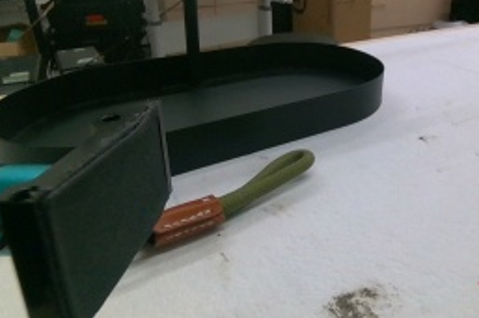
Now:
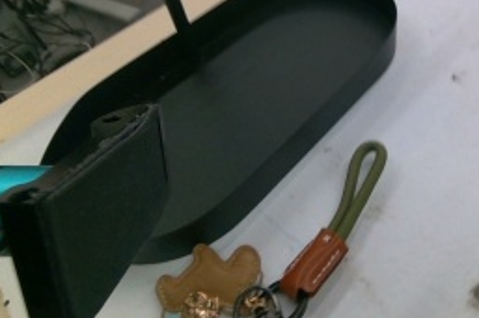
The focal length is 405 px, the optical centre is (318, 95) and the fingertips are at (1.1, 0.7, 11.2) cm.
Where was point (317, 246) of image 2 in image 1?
[193, 204]
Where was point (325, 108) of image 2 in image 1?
[272, 113]
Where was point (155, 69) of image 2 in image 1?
[157, 81]
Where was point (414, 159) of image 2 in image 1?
[344, 181]
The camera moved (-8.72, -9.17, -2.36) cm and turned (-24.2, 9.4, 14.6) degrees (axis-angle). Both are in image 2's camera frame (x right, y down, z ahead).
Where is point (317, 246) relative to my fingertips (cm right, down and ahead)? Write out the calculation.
In image 1: (193, 204)
Lens distortion: small
Without the rotation = (193, 204) rotated by (24.2, -9.4, -14.6) degrees = (133, 70)
Parallax in x = 133 - 317 = -184 px
Pixels from centre = 133 - 318 = -185 px
Depth = (focal length * move right - pixels from centre * move ahead) / parallax = (405 * (-8.72) - (-185) * (-2.36)) / (-184) = (-3531.6 - 436.6) / (-184) = -3968.2 / (-184) = 21.6 cm
Right of the camera = (x - centre x) * depth / focal length = (317 - 318) * 21.6 / 405 = -0.1 cm
Down from the camera = (y - centre y) * depth / focal length = (246 - 95) * 21.6 / 405 = 8.1 cm
Offset = (right, down, depth) - fingertips = (-0.1, 8.1, 21.6) - (1.1, 0.7, 11.2) = (-1.2, 7.4, 10.4) cm
Between the fingers? no
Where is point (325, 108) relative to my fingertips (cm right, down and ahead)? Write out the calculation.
In image 1: (272, 113)
Lens distortion: small
Without the rotation = (272, 113) rotated by (24.2, -9.4, -14.6) degrees = (180, -45)
Parallax in y = -45 - 108 = -153 px
Pixels from centre = -45 - 95 = -140 px
Depth = (focal length * move down - pixels from centre * move ahead) / parallax = (405 * (-9.17) - (-140) * (-2.36)) / (-153) = (-3713.85 - 330.4) / (-153) = -4044.25 / (-153) = 26.4 cm
Right of the camera = (x - centre x) * depth / focal length = (325 - 318) * 26.4 / 405 = 0.5 cm
Down from the camera = (y - centre y) * depth / focal length = (108 - 95) * 26.4 / 405 = 0.8 cm
Offset = (right, down, depth) - fingertips = (0.5, 0.8, 26.4) - (1.1, 0.7, 11.2) = (-0.6, 0.1, 15.2) cm
Between the fingers? no
